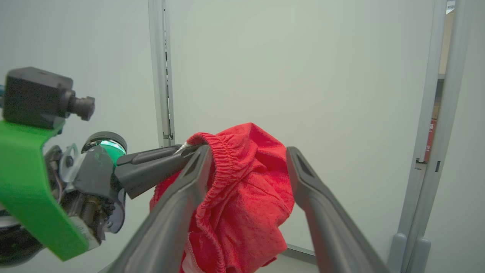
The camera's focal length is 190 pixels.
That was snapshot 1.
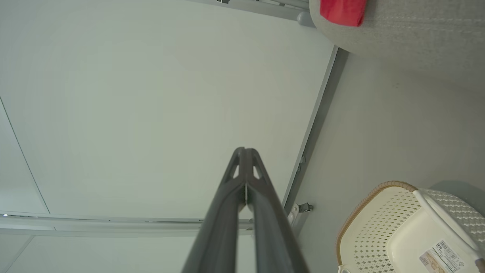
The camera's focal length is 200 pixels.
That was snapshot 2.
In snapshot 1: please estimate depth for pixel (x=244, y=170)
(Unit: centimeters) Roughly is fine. 18 centimeters
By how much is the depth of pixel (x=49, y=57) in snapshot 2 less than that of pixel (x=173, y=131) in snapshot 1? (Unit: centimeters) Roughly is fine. 32 centimeters
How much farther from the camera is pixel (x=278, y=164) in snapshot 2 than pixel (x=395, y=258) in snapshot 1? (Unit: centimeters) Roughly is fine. 30 centimeters
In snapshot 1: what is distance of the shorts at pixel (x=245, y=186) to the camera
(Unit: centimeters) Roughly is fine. 19 centimeters
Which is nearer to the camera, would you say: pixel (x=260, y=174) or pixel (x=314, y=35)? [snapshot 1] pixel (x=260, y=174)
